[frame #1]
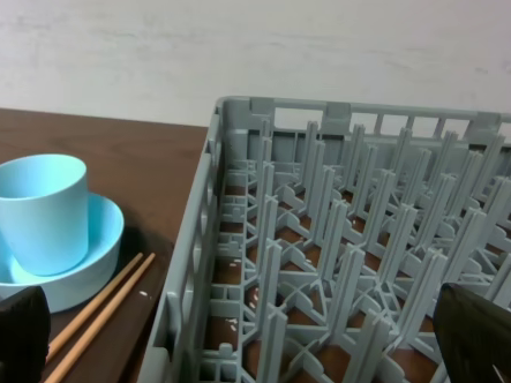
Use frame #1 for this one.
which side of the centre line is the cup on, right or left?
left
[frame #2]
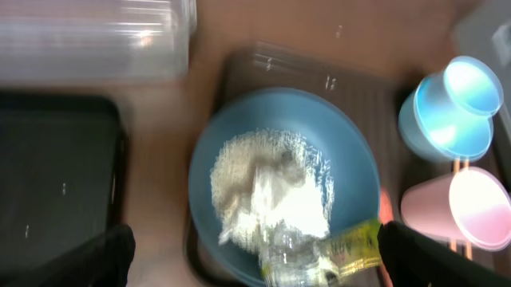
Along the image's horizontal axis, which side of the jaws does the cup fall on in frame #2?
right
